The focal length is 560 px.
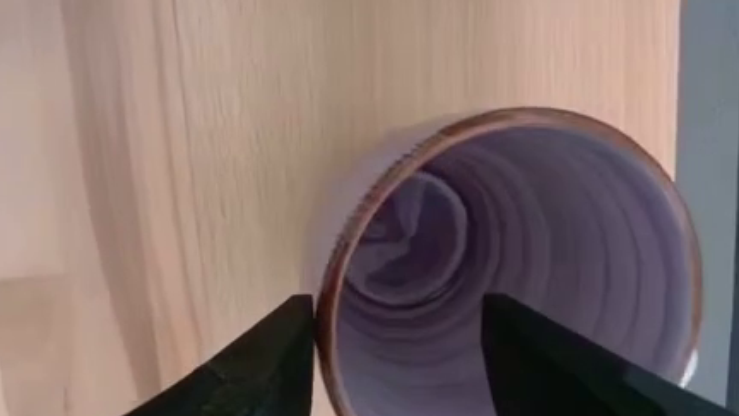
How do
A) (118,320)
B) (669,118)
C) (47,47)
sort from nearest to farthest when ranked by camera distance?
(47,47) → (118,320) → (669,118)

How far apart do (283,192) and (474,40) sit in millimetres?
159

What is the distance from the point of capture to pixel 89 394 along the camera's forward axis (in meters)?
0.337

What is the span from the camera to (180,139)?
33.2cm

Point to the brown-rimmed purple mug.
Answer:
[587, 250]

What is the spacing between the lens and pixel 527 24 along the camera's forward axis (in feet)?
1.225

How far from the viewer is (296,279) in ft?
1.177

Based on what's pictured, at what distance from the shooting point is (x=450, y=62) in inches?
14.34

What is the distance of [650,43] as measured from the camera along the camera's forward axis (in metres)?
0.396

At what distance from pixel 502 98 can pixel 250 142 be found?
0.168 meters

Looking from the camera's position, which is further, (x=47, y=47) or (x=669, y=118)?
(x=669, y=118)

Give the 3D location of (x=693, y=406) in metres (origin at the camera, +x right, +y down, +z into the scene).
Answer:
(0.037, 0.022, 0.063)

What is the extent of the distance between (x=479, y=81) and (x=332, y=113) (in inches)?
3.96

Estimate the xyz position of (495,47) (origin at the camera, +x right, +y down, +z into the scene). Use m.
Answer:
(0.082, -0.105, 0.370)

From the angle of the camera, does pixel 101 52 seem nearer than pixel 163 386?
Yes

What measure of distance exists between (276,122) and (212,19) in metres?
0.070

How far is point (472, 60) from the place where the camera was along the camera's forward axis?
36.8 centimetres

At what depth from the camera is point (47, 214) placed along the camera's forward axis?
320 millimetres
